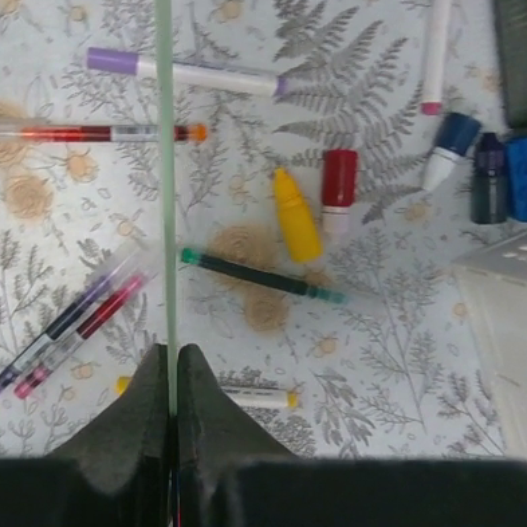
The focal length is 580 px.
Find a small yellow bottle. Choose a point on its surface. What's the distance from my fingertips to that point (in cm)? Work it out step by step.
Where the fingertips would meet: pixel (175, 355), depth ≈ 14.9 cm
Small yellow bottle: pixel (297, 223), depth ≈ 36.5 cm
Ahead = object depth − fingertip depth = 36.5 − 14.9 = 21.6 cm
Right of the fingertips ≈ 7.5 cm
Down from the fingertips ≈ -5.7 cm
Distance = √(ahead² + right² + down²) = √(21.6² + 7.5² + (-5.7)²) = 23.6 cm
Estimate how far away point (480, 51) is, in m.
0.37
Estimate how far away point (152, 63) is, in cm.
34.6
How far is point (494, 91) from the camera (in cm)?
37.8
